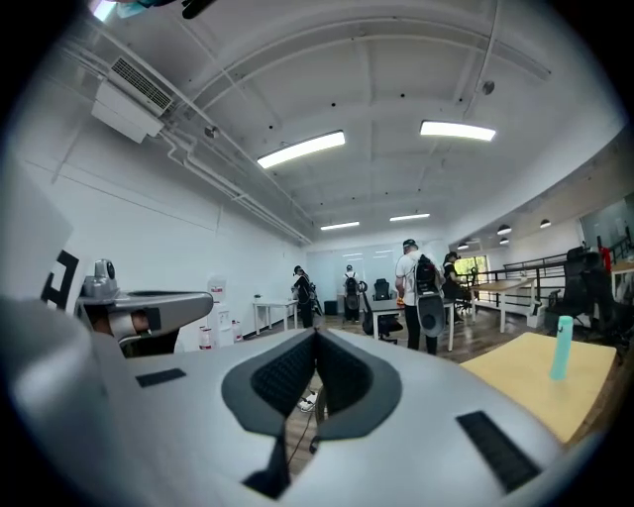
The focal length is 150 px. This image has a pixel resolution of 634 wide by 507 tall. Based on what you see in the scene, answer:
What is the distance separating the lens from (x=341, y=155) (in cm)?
295.2

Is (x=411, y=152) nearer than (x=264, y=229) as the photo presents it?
Yes

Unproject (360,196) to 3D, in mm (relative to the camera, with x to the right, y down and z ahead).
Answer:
(1317, -1927, 4655)

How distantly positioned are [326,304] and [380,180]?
4.489m

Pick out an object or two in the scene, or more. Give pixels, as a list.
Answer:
- back desks (389, 306)

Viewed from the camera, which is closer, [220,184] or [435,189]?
[220,184]

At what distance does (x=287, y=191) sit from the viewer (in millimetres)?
4170

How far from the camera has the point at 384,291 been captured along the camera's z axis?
493.0 centimetres

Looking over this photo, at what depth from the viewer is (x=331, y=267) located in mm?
5823

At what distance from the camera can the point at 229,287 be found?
2652 millimetres

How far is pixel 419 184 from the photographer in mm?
3902

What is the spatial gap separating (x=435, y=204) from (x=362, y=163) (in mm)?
3561

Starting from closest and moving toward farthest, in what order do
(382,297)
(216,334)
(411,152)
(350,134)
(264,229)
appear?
(216,334) < (350,134) < (411,152) < (264,229) < (382,297)

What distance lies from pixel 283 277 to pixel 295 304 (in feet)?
4.384

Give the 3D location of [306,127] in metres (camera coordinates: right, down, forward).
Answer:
(-0.240, -2.246, 2.148)

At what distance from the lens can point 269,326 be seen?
3.590 m

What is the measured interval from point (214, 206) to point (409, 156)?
4435 millimetres

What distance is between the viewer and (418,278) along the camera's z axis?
4.925 ft
